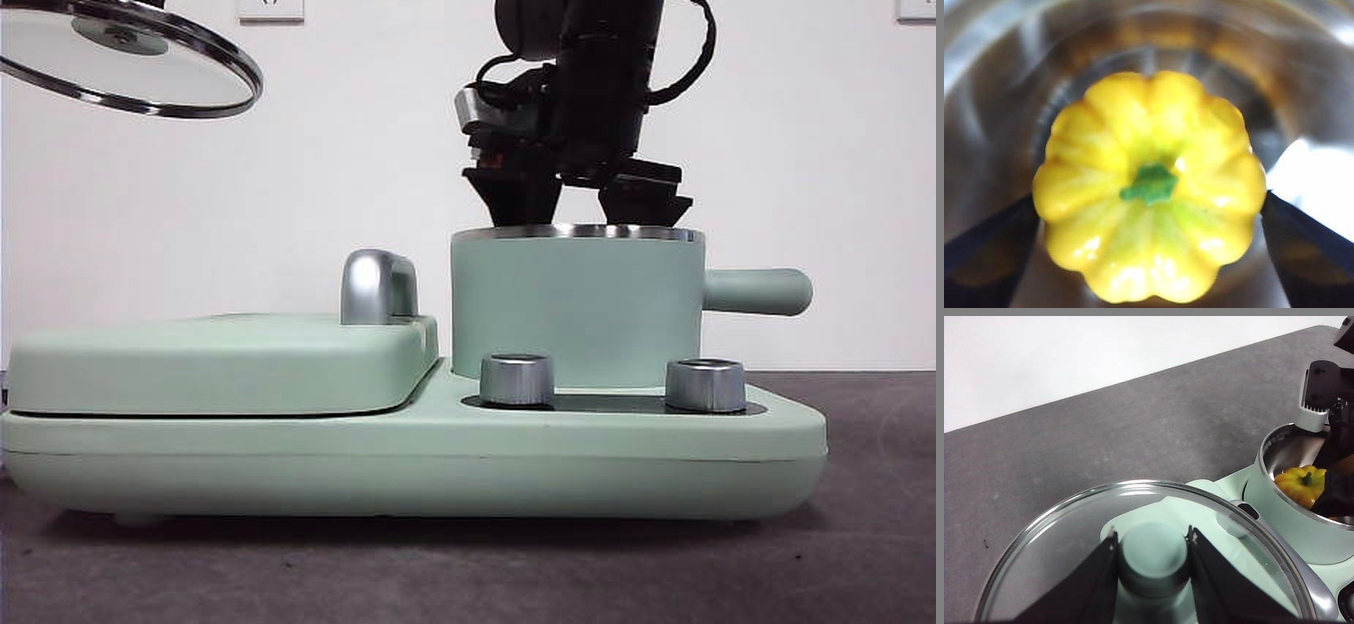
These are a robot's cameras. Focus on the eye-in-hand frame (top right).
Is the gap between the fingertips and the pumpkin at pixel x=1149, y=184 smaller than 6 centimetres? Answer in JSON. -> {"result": true}
